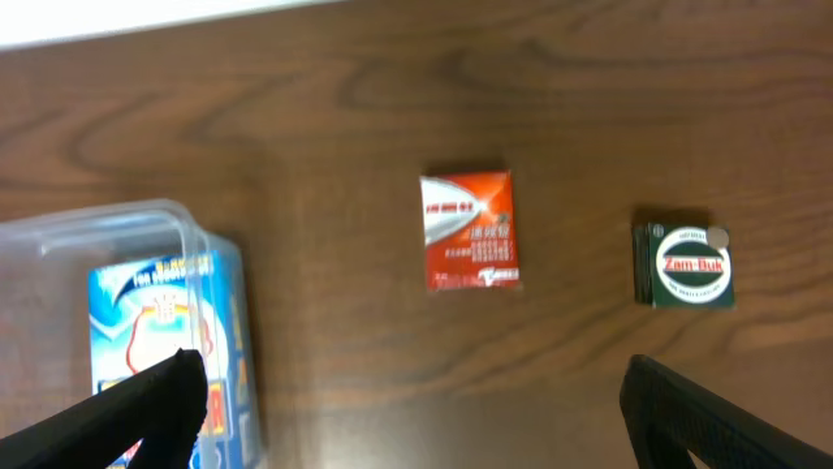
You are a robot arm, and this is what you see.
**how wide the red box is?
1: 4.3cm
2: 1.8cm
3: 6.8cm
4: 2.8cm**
3

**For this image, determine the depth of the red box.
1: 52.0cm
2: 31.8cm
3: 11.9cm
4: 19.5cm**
2

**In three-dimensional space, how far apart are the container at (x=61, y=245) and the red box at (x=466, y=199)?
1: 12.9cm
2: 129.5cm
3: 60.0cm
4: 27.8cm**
4

